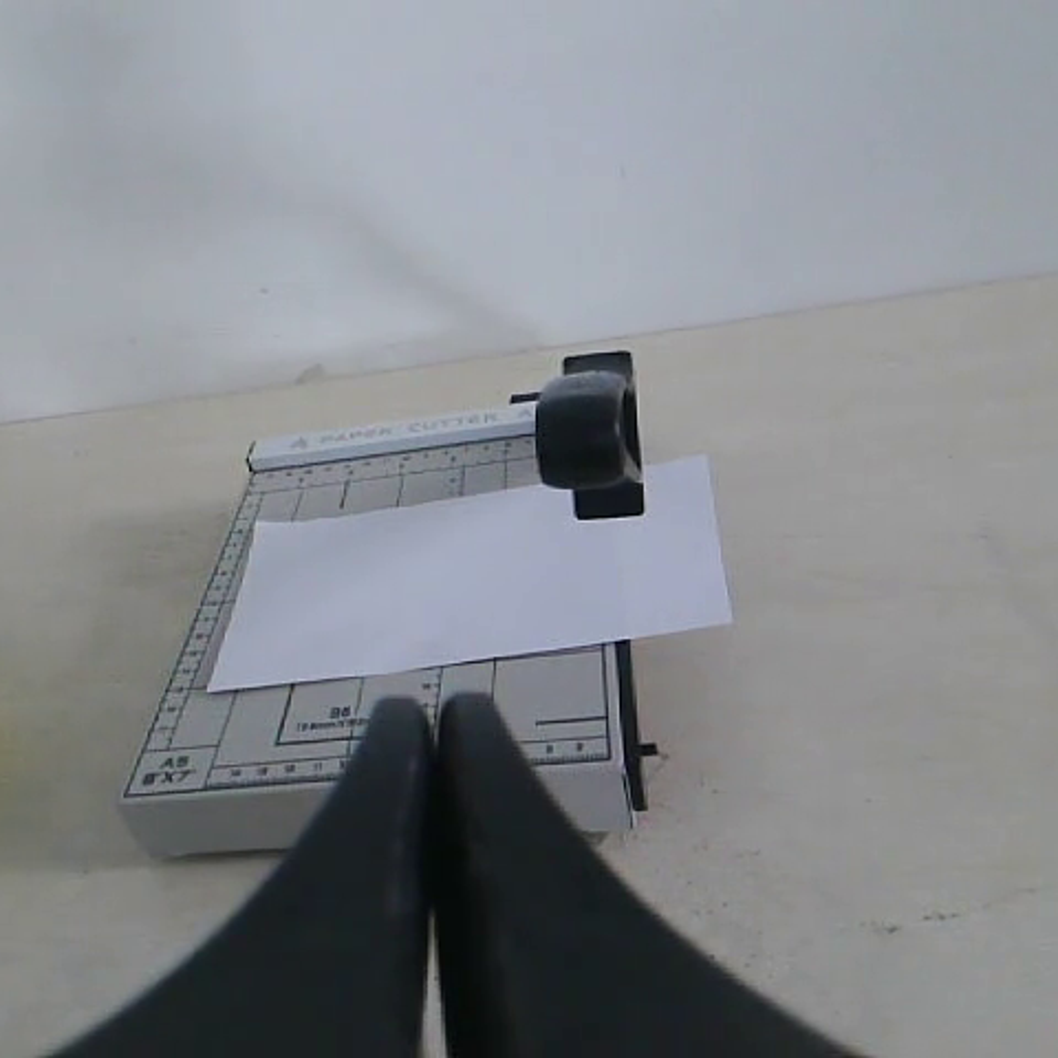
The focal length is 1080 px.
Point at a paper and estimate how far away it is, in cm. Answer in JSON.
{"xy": [497, 574], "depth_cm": 44.7}
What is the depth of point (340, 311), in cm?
68.2
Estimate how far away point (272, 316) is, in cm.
68.9
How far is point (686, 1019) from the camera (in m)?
0.062
